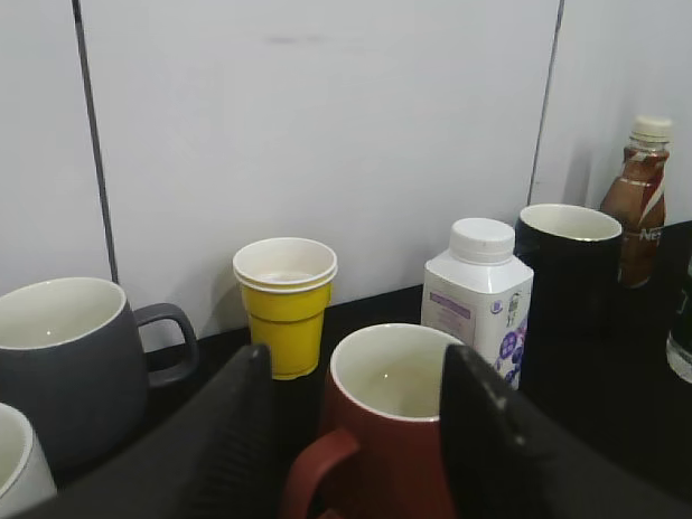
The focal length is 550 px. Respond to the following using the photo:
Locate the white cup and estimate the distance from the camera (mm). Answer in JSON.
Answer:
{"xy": [1, 459], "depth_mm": 219}

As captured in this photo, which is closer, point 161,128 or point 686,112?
point 161,128

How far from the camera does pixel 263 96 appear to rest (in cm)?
39.0

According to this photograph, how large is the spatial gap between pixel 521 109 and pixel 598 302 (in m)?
0.19

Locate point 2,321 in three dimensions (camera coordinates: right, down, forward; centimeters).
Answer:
(-19.2, 3.5, 31.2)

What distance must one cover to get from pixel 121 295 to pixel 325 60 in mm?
218

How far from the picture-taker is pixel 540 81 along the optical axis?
0.51 meters

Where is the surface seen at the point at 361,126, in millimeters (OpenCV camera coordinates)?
(12, -106, 437)

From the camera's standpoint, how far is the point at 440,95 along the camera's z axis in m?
0.46

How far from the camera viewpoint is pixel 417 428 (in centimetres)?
24.2

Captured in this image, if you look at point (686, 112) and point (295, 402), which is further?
point (686, 112)

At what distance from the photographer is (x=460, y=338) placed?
35.0 centimetres

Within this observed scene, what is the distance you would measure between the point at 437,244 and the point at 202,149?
242 millimetres

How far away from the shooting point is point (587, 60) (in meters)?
0.53

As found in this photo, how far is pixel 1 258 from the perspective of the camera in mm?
355

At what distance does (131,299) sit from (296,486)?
0.733 feet

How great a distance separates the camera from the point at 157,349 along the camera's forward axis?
41.5 cm

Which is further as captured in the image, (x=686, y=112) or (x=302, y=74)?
(x=686, y=112)
